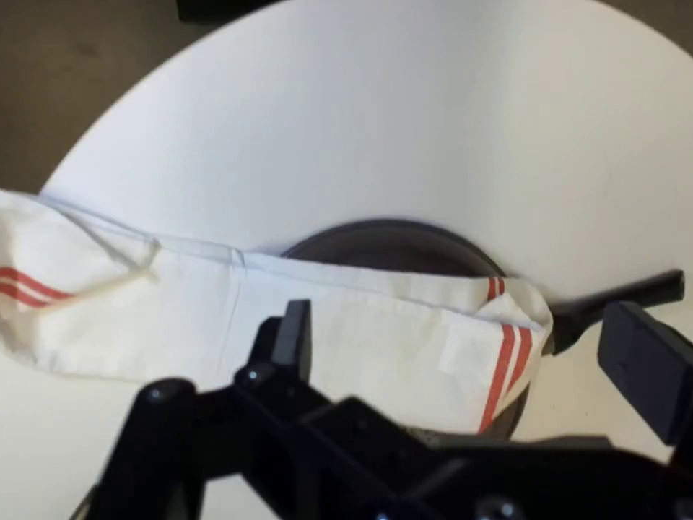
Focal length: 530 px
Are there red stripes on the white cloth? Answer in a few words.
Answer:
Yes, there are red stripes.
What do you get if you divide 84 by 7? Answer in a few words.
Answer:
It is 12.
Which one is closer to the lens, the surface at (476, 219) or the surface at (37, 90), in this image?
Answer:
the surface at (476, 219)
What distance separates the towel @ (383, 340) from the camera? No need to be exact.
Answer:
about 0.47 m
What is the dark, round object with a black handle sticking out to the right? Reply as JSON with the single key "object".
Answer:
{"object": "frying pan"}
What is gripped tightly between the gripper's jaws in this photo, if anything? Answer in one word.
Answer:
Nothing
